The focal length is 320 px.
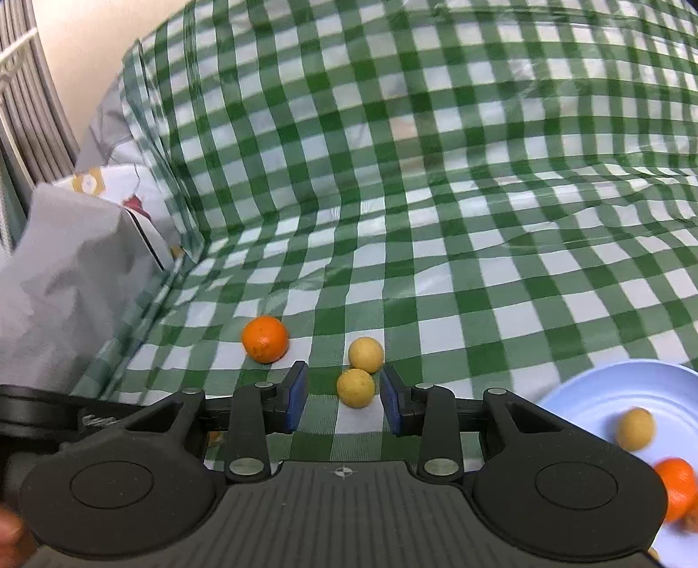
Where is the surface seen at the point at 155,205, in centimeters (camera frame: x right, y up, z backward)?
(-28.6, 11.8, -42.1)

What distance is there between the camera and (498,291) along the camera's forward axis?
0.259 m

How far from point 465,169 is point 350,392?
13.88 inches

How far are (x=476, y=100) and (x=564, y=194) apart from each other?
0.558 feet

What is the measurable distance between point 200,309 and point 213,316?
0.081 feet

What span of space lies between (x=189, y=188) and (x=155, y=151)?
0.085 meters

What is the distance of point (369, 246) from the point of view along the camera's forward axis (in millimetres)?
363

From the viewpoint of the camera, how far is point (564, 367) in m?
0.187

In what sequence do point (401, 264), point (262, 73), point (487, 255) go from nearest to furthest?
1. point (487, 255)
2. point (401, 264)
3. point (262, 73)

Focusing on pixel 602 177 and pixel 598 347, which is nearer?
pixel 598 347

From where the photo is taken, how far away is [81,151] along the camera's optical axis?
435 millimetres

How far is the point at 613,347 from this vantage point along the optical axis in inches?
7.10

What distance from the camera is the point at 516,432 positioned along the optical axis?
0.064 metres

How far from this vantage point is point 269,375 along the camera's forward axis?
0.259 m

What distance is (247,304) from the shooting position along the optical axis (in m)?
0.339

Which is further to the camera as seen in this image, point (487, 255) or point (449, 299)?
point (487, 255)

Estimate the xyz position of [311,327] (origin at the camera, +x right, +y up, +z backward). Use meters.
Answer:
(-0.034, -0.038, -0.290)
